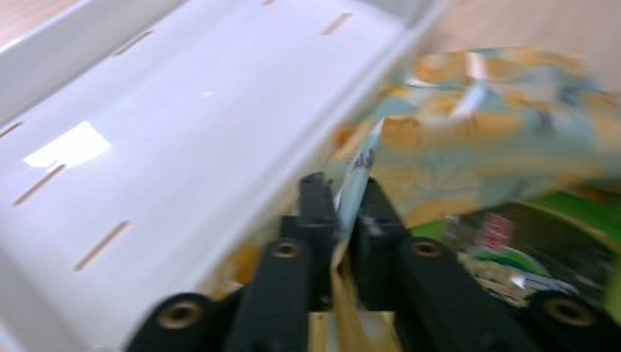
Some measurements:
Relative to the camera, the spot at pixel 588,192 sits at a depth of 174 millimetres.
The estimated depth of the spot at pixel 177,195 from the camera is 194 millimetres.
Ranking the spot at pixel 8,178 and the spot at pixel 381,307 by depth, the farther comes out as the spot at pixel 8,178.
The spot at pixel 16,283 has a depth from the camera of 162 millimetres.
The distance from the spot at pixel 529,253 to the spot at pixel 177,195 is 202 millimetres.
The camera is separated from the spot at pixel 529,253 by 168 millimetres.
The vector from the spot at pixel 381,307 to the spot at pixel 16,283 has a length of 189 millimetres.
The spot at pixel 501,233 lies at roughly 173 millimetres from the camera.
